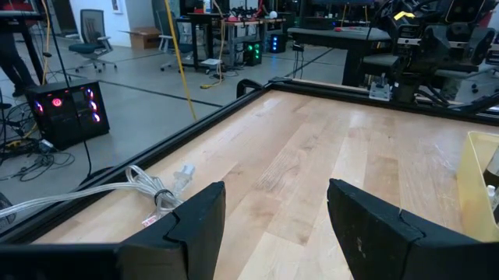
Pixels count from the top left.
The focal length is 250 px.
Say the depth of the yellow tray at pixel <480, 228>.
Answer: 249 mm
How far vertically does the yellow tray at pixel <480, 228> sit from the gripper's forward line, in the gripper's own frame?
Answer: 110 mm down
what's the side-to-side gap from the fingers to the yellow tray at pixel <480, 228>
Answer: 218 mm to the right
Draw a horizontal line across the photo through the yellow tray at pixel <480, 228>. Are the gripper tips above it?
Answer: yes
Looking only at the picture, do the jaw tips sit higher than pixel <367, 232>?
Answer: yes
